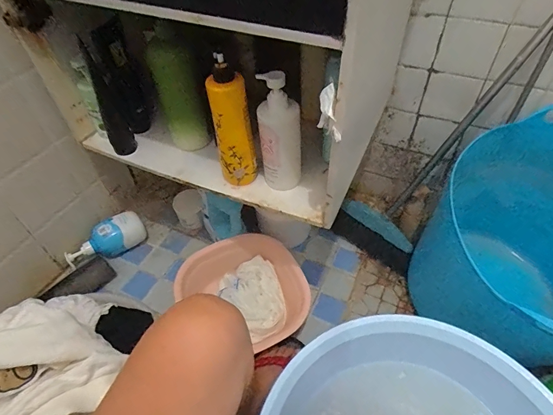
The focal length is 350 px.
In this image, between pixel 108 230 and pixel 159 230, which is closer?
pixel 108 230

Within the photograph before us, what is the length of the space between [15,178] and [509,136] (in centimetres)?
103.8

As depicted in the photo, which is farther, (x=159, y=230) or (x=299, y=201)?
(x=159, y=230)

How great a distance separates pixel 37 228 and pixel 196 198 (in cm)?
37.7

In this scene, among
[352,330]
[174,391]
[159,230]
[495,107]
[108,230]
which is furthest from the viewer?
[159,230]

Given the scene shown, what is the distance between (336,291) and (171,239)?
49.3cm

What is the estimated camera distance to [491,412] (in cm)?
48.2

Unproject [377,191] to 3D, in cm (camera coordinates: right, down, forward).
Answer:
(30.8, -4.9, 106.8)

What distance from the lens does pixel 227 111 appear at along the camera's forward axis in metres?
0.529

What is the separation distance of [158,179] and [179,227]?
17.1 cm

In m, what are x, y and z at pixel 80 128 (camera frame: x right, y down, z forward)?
(-0.422, -0.170, 0.753)

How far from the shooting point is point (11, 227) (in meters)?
0.756

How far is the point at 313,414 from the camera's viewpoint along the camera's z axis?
51.5 centimetres

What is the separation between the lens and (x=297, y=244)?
991 mm

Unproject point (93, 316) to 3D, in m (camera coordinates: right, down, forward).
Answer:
(-0.338, 0.202, 0.645)

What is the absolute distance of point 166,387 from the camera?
1.125ft

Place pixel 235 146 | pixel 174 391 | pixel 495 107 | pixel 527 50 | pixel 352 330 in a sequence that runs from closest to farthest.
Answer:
pixel 174 391 → pixel 352 330 → pixel 235 146 → pixel 527 50 → pixel 495 107

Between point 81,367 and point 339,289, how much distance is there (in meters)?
0.586

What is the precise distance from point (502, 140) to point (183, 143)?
0.700 meters

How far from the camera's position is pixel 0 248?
750 mm

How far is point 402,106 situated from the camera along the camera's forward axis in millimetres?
853

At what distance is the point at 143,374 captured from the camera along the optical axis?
0.342 metres

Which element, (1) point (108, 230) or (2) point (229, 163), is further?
(1) point (108, 230)
